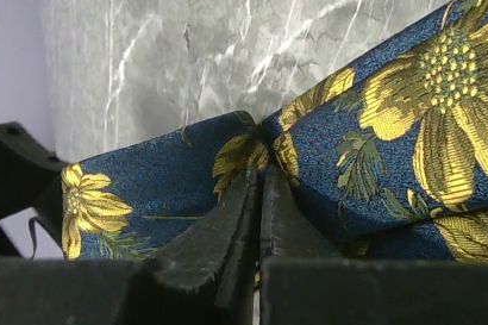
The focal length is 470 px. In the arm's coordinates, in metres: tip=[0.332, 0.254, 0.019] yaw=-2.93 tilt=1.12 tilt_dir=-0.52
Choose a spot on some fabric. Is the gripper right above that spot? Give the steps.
Fabric: at (483, 138)
Where the gripper would land: (264, 179)
Error right in the image ≈ 0.076 m
Error up in the image ≈ 0.032 m
Image right, in the arm's axes = (cos(yaw), sin(yaw)) = (cos(-2.93), sin(-2.93)) = (-0.978, -0.210)
Image up, in the arm's axes = (-sin(yaw), cos(yaw)) = (0.210, -0.978)
Move = error right × image right + error up × image up = 0.076 × (-0.978, -0.210) + 0.032 × (0.210, -0.978) = (-0.068, -0.047) m
Target = tip + move = (0.332, 0.254) + (-0.068, -0.047) = (0.264, 0.207) m
Distance to move = √((-0.068)² + (-0.047)²) = 0.083 m
Lined up (within 0.02 m)? 0.083 ≥ 0.02, so no
